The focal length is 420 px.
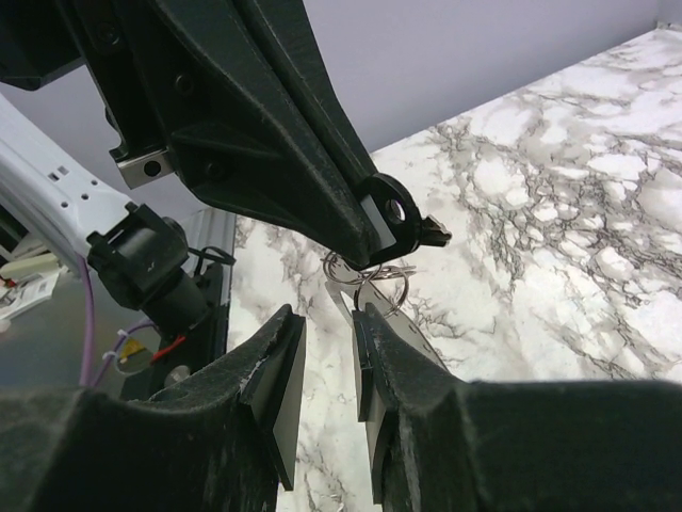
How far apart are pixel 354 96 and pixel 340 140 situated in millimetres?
585

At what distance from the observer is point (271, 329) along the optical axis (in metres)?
0.12

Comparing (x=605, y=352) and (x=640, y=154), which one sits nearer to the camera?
(x=605, y=352)

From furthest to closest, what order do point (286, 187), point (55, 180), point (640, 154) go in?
1. point (640, 154)
2. point (55, 180)
3. point (286, 187)

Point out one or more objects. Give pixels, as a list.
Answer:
- keyring (367, 281)

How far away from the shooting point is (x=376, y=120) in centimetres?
68.2

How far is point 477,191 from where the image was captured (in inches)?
19.11

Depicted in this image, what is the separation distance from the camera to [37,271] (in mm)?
769

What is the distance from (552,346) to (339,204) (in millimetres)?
267

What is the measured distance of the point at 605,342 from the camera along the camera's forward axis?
0.30 meters

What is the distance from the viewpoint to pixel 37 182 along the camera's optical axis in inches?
14.56

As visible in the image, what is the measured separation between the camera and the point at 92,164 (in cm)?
65.1

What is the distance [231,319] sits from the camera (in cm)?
48.0

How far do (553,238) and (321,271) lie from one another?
0.801 ft

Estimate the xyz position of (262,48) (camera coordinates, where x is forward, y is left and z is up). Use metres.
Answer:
(0.115, 0.023, 0.058)

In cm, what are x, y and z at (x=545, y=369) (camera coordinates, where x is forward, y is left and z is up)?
(29.9, -14.5, -8.0)

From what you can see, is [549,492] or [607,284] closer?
[549,492]

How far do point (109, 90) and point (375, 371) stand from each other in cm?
12.5
